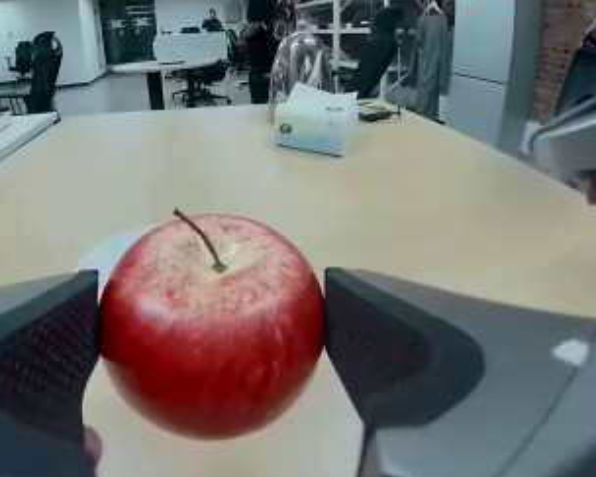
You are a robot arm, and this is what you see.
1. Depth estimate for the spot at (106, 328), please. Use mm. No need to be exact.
76
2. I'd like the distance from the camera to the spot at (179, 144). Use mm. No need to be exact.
516
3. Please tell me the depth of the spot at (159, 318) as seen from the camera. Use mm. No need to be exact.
71
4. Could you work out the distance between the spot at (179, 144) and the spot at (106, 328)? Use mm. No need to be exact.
514
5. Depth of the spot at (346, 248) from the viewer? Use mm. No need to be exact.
325
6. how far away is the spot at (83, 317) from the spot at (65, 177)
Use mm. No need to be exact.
438
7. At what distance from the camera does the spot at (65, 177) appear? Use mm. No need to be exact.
369
